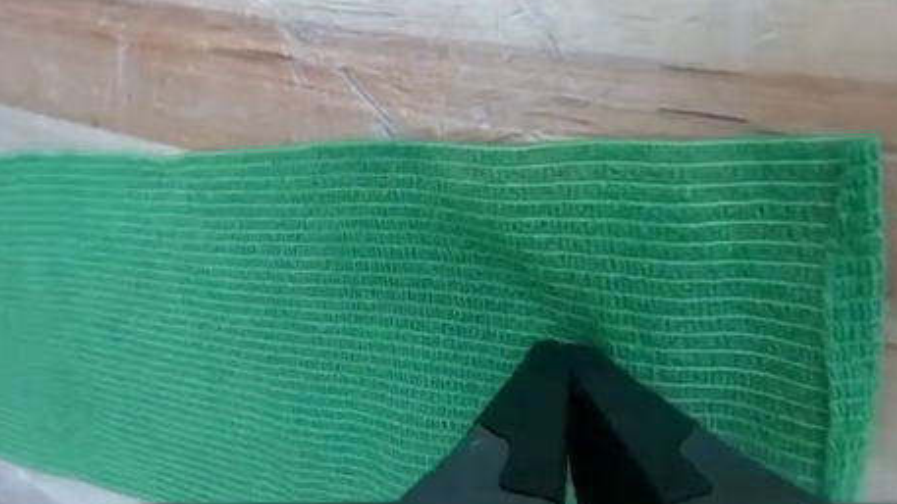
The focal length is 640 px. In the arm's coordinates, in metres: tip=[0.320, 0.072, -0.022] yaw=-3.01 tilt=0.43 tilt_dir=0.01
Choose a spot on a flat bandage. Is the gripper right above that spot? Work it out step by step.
Flat bandage: at (381, 299)
Going straight down, the gripper lands at: (571, 370)
Offset right in the picture ≈ -0.034 m
Offset up in the picture ≈ 0.011 m
Picture right, in the arm's axes = (cos(yaw), sin(yaw)) = (cos(-3.01), sin(-3.01)) = (-0.991, -0.131)
Picture up, in the arm's axes = (-sin(yaw), cos(yaw)) = (0.131, -0.991)
Move = offset right × picture right + offset up × picture up = -0.034 × (-0.991, -0.131) + 0.011 × (0.131, -0.991) = (0.035, -0.006) m
Goal = tip + move = (0.320, 0.072) + (0.035, -0.006) = (0.355, 0.066) m
Distance to move = √(0.035² + (-0.006)²) = 0.036 m
Lined up (within 0.02 m)? 0.036 ≥ 0.02, so no
